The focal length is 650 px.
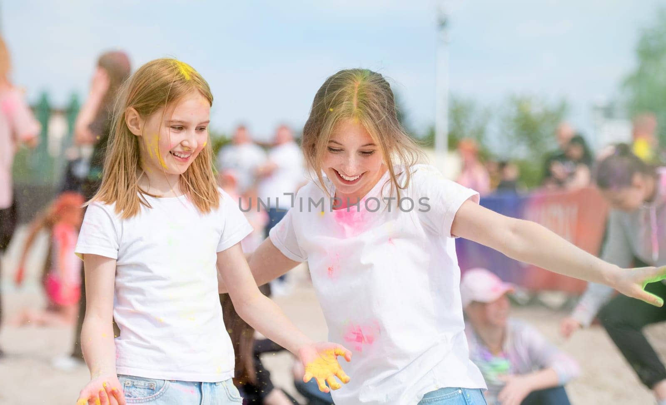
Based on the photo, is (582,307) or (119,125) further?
(582,307)

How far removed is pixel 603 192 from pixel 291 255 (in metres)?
2.23

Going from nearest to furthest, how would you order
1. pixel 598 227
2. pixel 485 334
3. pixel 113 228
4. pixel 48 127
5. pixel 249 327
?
pixel 113 228, pixel 249 327, pixel 485 334, pixel 598 227, pixel 48 127

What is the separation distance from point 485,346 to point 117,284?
1582 mm

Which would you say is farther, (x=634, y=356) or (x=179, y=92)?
(x=634, y=356)

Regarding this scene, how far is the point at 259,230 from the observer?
252cm

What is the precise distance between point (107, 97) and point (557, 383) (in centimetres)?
205

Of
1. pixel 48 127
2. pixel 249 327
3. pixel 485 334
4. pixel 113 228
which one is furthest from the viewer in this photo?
pixel 48 127

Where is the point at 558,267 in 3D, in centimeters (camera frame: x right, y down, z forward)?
(45, 13, 130)

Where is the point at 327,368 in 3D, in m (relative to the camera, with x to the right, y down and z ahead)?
(-0.01, 0.33, 1.30)

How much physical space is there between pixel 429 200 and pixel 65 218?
2.08 m

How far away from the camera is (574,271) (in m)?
1.28

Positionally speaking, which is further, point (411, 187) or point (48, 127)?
point (48, 127)

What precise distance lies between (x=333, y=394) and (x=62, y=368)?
226 cm

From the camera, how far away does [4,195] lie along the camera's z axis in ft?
9.18

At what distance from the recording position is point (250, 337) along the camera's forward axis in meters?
2.02

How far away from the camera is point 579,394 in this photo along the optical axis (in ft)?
10.7

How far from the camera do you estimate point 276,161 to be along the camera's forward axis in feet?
13.0

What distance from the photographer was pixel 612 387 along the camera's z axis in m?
3.40

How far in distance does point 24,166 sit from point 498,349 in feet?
7.90

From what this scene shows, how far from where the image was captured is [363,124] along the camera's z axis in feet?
4.70

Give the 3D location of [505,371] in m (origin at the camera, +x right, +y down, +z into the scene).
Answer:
(0.63, 0.62, 2.38)

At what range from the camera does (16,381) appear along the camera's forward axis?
9.77 feet
